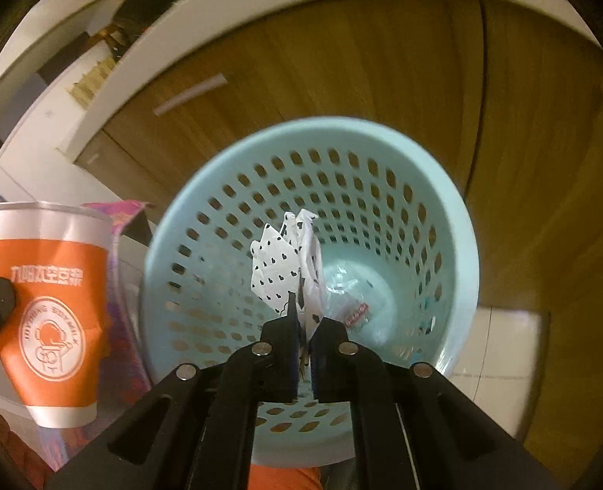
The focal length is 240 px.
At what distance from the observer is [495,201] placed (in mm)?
224

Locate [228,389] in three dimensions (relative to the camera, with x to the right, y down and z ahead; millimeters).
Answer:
(-21, 41, 57)

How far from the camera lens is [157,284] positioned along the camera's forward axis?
0.202 m

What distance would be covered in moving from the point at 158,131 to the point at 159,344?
32.3 centimetres

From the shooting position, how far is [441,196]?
0.126 metres

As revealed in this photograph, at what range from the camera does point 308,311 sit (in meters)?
0.088

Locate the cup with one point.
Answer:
(50, 314)

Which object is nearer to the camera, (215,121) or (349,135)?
(349,135)

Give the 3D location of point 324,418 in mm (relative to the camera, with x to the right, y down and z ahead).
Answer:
(16, 122, 137)

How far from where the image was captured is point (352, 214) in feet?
0.941

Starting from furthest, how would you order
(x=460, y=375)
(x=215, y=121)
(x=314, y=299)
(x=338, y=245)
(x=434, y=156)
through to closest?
(x=460, y=375), (x=338, y=245), (x=215, y=121), (x=434, y=156), (x=314, y=299)

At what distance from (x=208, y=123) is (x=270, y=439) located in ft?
1.110

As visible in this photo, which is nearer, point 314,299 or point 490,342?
point 314,299

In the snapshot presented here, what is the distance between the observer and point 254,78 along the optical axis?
0.194 meters

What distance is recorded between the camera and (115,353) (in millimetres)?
129

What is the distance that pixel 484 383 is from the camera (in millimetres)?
463

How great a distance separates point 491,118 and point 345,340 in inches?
8.66

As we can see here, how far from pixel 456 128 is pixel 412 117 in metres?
0.045
